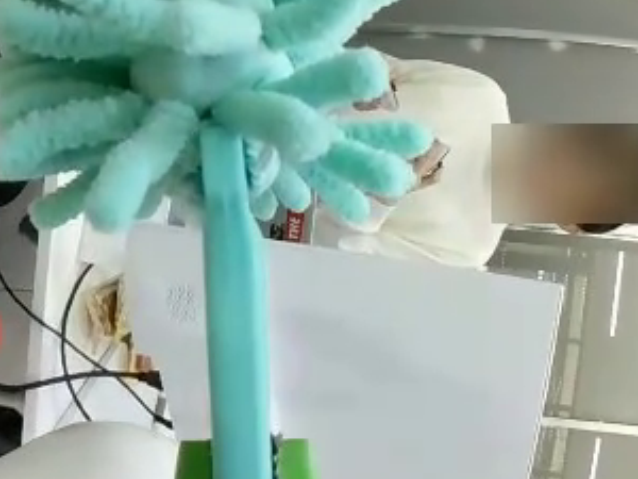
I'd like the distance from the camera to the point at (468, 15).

237.3 cm

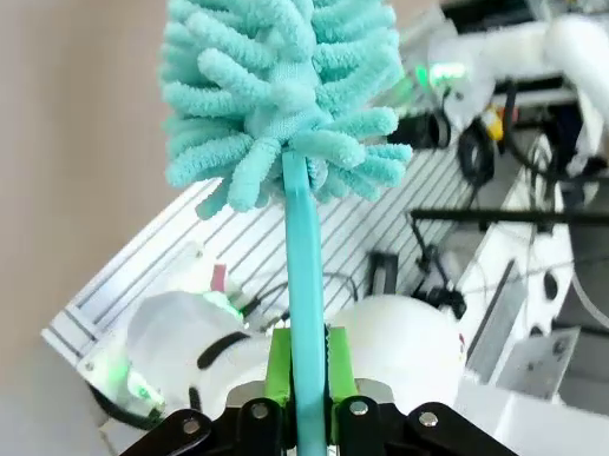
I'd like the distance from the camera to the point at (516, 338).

107.4 cm

